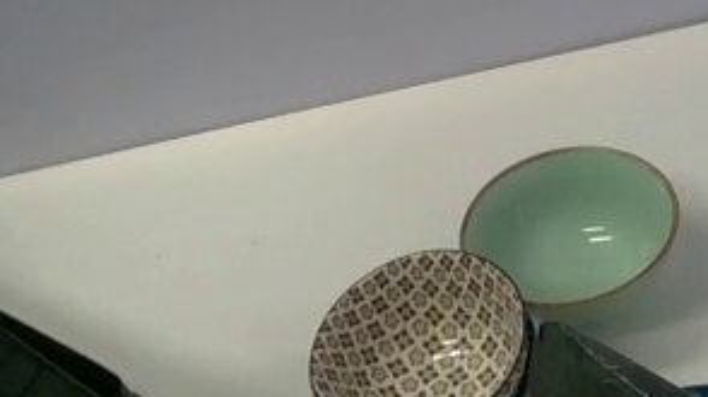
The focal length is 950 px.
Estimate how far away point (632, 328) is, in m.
0.54
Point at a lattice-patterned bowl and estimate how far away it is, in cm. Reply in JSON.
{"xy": [422, 347], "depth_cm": 50.8}
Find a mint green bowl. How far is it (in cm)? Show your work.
Location: (576, 222)
Edge pixels: (511, 169), (642, 276)
Size in pixels = √((642 - 511)² + (276 - 169)²) = 169 px
Actual size ≈ 9.9 cm
Depth = focal length × actual size / size in pixels = 950 × 9.9 / 169 = 55.7 cm
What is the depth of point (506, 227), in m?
0.56
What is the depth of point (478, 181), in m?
0.66
